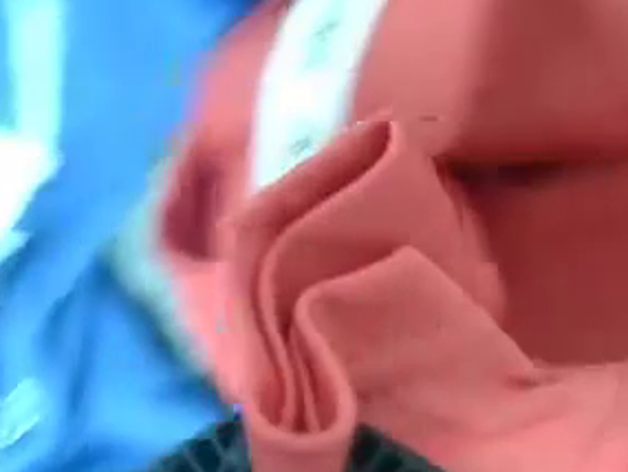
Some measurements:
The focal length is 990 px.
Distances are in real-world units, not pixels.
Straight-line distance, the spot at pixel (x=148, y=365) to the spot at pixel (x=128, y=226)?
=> Around 3.3 centimeters
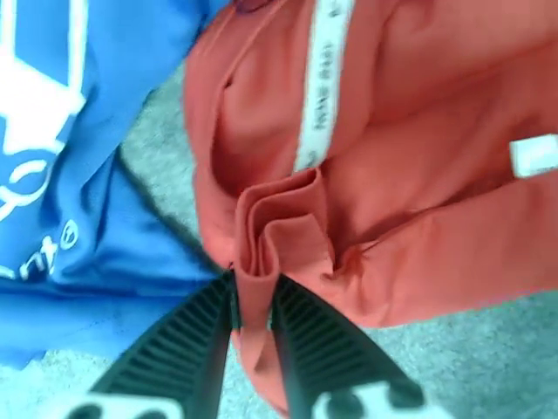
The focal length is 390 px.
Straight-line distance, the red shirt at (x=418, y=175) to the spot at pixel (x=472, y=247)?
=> Around 3.7 centimeters
